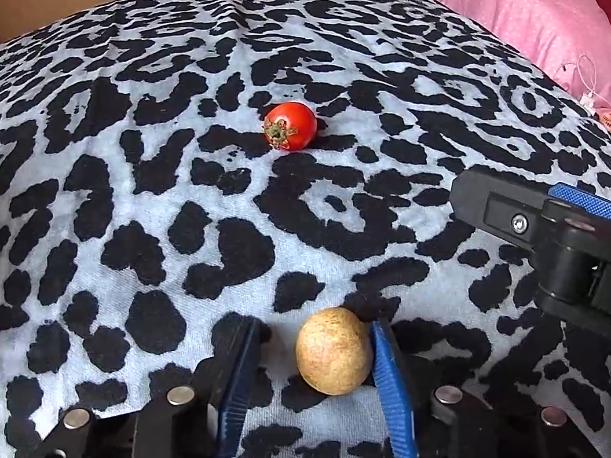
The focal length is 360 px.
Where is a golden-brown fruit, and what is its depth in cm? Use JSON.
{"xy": [333, 344], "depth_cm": 10.6}
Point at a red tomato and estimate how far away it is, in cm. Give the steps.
Position in the image: (291, 122)
Opposite edges: (264, 126), (316, 126)
Size in pixels = 316 - 264 = 52 px
True size ≈ 2.7 cm
Depth = focal length × true size / size in pixels = 360 × 2.7 / 52 = 18.7 cm
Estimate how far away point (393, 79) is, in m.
0.24
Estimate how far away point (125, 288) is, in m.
0.13
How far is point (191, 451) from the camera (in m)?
0.07
